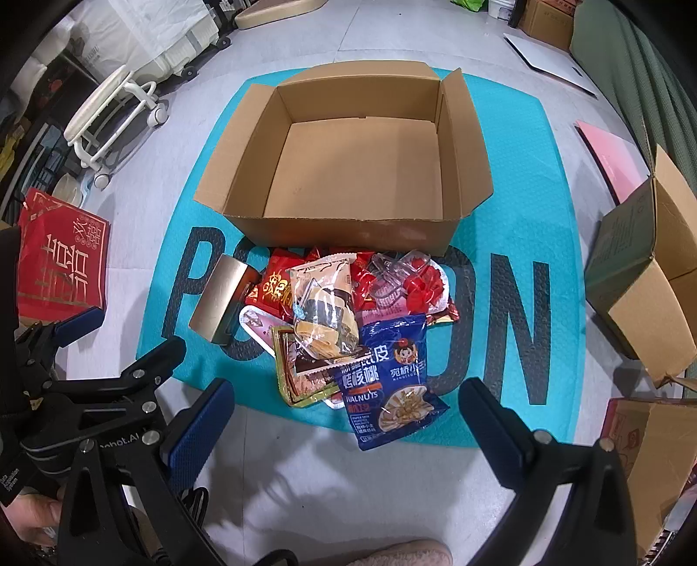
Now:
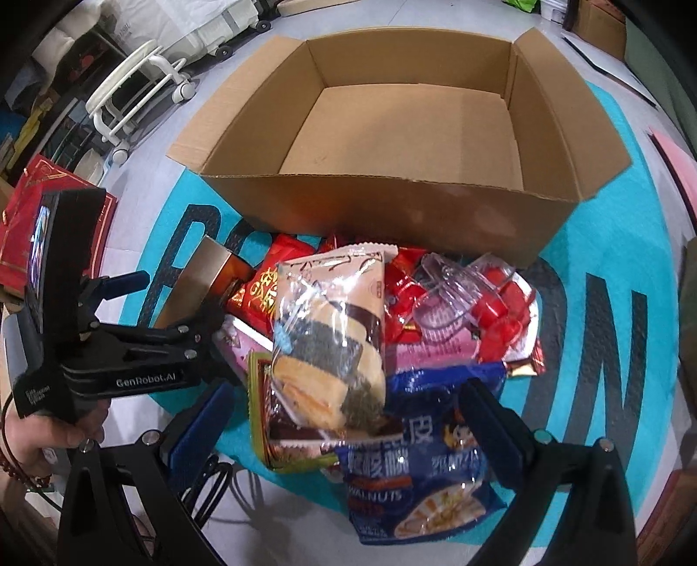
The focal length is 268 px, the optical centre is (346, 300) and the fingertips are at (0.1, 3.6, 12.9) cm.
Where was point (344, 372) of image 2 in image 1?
[335, 325]
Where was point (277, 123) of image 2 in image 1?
[263, 164]
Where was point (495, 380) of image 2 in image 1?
[420, 323]
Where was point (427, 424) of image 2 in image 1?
[384, 350]
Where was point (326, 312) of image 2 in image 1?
[321, 294]
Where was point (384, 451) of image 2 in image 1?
[363, 368]
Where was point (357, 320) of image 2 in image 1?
[339, 296]
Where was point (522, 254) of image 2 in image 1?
[435, 248]
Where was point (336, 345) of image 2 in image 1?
[329, 311]
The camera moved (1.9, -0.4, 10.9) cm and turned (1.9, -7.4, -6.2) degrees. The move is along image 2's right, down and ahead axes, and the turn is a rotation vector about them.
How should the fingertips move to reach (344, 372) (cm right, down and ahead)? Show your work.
Same point in image 1: (335, 325)
Lens distortion: too large to triangulate
Estimated depth ~ 11.6 cm
Right of the camera = (x - centre x) * depth / focal length = (344 - 346) * 11.6 / 268 = -0.1 cm
Down from the camera = (y - centre y) * depth / focal length = (372 - 300) * 11.6 / 268 = 3.1 cm
From the fingertips = (right, down, depth) - fingertips = (-0.1, 3.1, 11.6) - (0.1, 3.6, 12.9) = (-0.2, -0.5, -1.3) cm
Between the fingers? yes
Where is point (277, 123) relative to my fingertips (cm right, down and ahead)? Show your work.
Same point in image 1: (263, 164)
Lens distortion: too large to triangulate
Estimated depth ~ 21.4 cm
Right of the camera ~ -6.7 cm
Down from the camera ~ -17.3 cm
From the fingertips = (right, down, depth) - fingertips = (-6.7, -17.3, 21.4) - (0.1, 3.6, 12.9) = (-6.8, -20.9, 8.5) cm
Between the fingers? no
